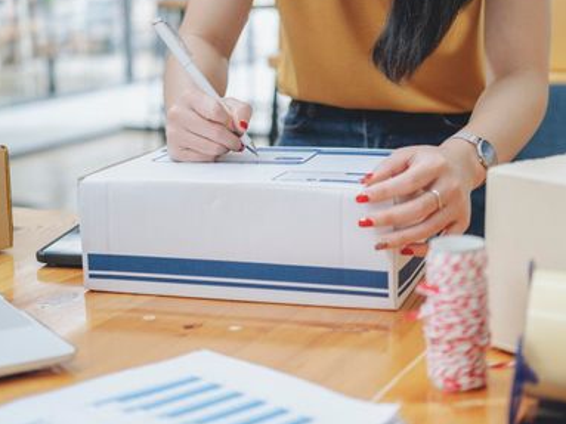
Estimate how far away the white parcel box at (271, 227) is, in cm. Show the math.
Edges: (81, 251), (423, 262)
Actual span ~ 37.2 cm
Apparent span = sqrt((423 - 81)**2 + (262 - 251)**2) = 342 px
Focal length ~ 1000 px
Distance = focal length * actual span / apparent span = 1000 * 37.2 / 342 = 108.8 cm
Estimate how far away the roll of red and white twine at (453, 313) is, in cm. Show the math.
Edges: (451, 235), (456, 392)
Actual span ~ 13.0 cm
Apparent span = sqrt((456 - 451)**2 + (392 - 235)**2) = 157 px
Distance = focal length * actual span / apparent span = 1000 * 13.0 / 157 = 82.8 cm
